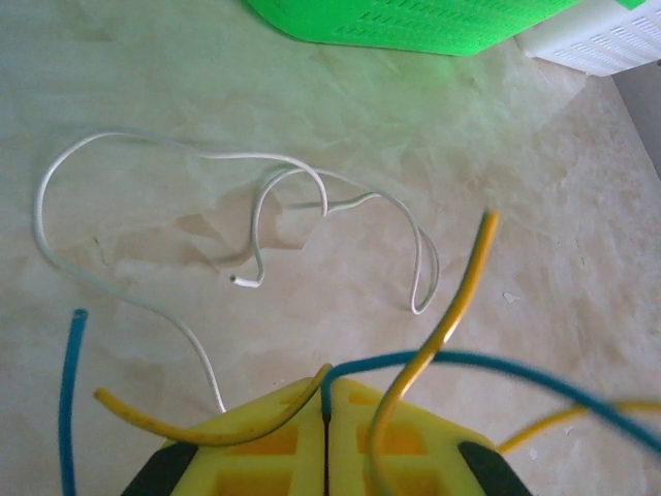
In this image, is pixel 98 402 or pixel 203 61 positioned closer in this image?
pixel 98 402

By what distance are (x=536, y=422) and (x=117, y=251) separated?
207mm

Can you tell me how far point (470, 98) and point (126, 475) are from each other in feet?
0.90

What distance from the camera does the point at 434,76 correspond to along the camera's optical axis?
25.1cm

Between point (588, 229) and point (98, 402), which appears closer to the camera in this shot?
point (98, 402)

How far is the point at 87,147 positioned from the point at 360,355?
0.11m

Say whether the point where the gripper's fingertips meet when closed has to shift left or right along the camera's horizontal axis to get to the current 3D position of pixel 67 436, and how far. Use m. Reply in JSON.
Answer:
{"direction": "left", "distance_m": 0.062}

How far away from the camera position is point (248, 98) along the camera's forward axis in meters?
0.16

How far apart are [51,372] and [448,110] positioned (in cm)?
23.8

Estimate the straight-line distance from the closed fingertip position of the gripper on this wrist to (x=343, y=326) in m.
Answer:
0.06

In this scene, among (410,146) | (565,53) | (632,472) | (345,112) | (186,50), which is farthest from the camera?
(565,53)

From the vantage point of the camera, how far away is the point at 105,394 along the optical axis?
0.330 ft

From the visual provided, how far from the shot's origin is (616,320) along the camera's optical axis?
29.8 centimetres

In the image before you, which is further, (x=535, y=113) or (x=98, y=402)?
(x=535, y=113)

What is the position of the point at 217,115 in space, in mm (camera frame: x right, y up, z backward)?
(-39, 50, -149)

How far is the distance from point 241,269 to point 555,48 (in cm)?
35.2

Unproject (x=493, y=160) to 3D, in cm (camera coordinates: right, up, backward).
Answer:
(11.0, 5.9, -26.1)

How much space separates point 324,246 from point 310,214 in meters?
0.01

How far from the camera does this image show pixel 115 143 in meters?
0.12

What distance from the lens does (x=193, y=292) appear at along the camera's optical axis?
0.407 ft

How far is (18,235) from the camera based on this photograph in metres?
0.10

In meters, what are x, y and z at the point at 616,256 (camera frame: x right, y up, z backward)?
(0.245, -0.004, -0.337)

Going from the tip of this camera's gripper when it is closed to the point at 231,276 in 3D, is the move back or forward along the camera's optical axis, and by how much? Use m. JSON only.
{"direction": "forward", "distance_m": 0.039}

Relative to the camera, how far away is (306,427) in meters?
0.07

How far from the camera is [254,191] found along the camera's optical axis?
148 mm

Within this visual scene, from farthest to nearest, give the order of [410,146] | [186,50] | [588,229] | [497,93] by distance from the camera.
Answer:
[588,229] > [497,93] > [410,146] > [186,50]

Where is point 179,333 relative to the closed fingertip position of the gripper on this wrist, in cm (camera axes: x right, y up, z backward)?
(-4.3, 1.0, -2.4)
